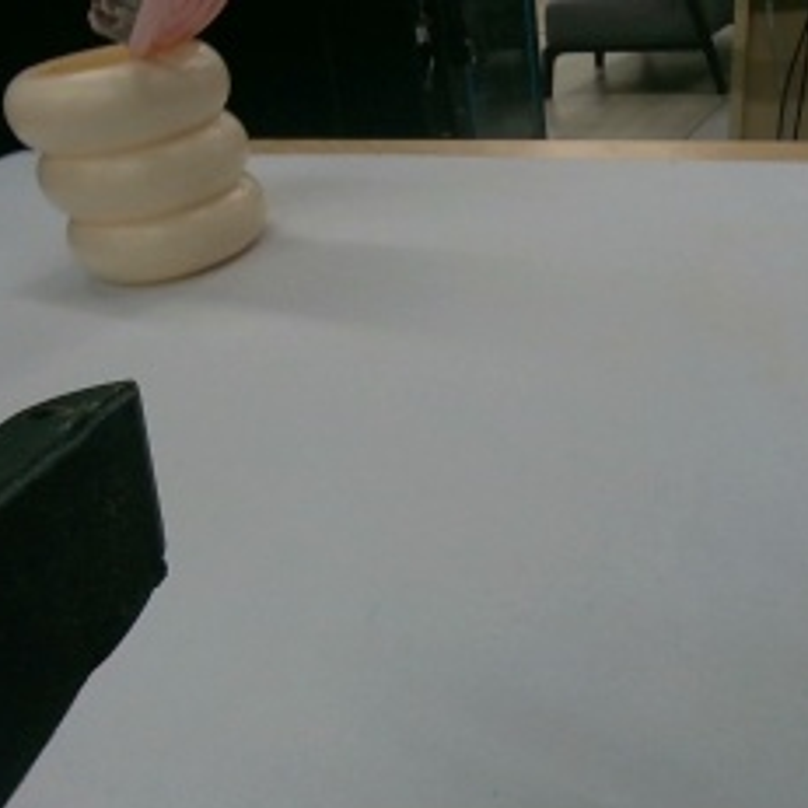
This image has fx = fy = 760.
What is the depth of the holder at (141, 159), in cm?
35.8
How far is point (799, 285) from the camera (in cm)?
28.7
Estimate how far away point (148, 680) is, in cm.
17.9
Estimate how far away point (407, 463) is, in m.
0.233
